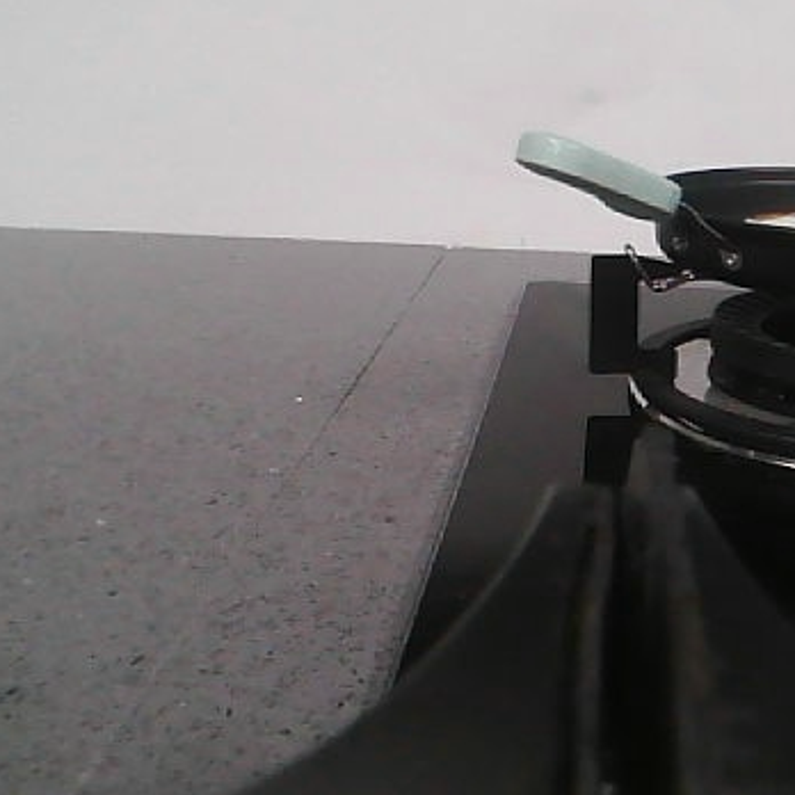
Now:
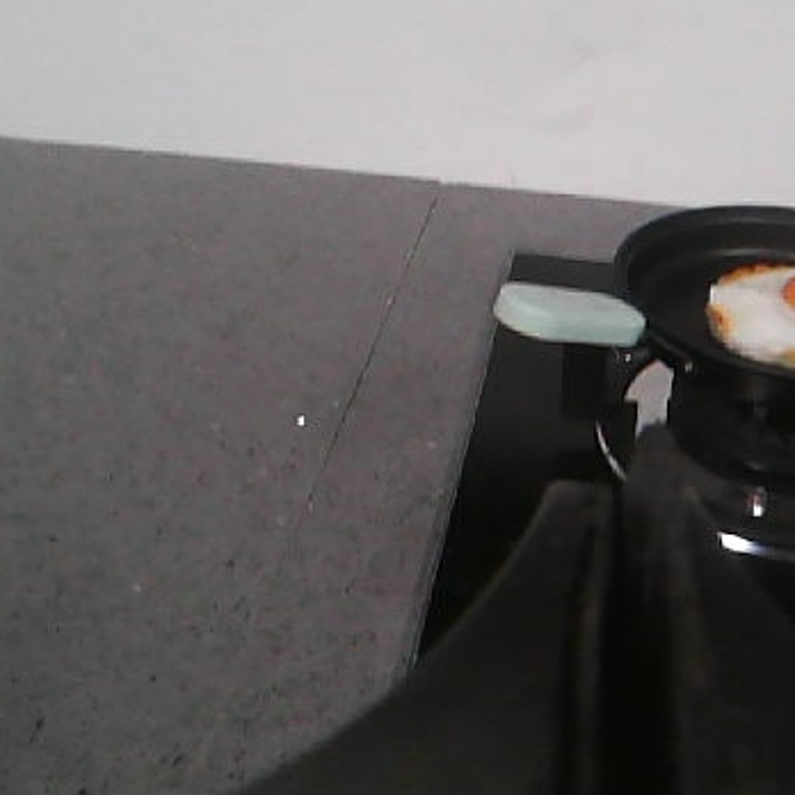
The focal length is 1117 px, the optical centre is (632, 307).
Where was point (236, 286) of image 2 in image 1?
[229, 313]
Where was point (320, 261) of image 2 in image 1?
[321, 295]
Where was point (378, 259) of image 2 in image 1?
[382, 293]
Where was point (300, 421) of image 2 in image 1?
[297, 399]
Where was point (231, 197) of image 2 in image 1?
[227, 259]
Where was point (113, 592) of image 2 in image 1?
[71, 526]
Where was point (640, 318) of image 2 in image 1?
[676, 186]
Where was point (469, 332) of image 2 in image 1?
[483, 338]
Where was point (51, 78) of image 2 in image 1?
[45, 161]
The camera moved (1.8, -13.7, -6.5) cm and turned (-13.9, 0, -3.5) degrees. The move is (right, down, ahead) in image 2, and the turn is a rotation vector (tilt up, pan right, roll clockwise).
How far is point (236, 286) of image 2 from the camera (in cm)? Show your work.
Match in image 1: (229, 313)
Lens distortion: small
With the camera's turn undone = (229, 313) rotated by (13.9, 0, 3.5) degrees = (225, 11)
Parallax in y = 11 − 286 = -275 px
Pixels from centre = 11 − 307 = -296 px
Depth = (focal length × move down − pixels from centre × move ahead) ÷ parallax = (1117 × (-13.7) − (-296) × (-6.5)) ÷ (-275) = (-15302.9 − 1924) ÷ (-275) = -17226.9 ÷ (-275) = 62.6 cm
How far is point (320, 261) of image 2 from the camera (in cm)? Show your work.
Match in image 1: (321, 295)
Lens distortion: small
With the camera's turn undone = (321, 295) rotated by (13.9, 0, 3.5) degrees = (320, -2)
Parallax in y = -2 − 261 = -263 px
Pixels from centre = -2 − 307 = -309 px
Depth = (focal length × move down − pixels from centre × move ahead) ÷ parallax = (1117 × (-13.7) − (-309) × (-6.5)) ÷ (-263) = (-15302.9 − 2008.5) ÷ (-263) = -17311.4 ÷ (-263) = 65.8 cm
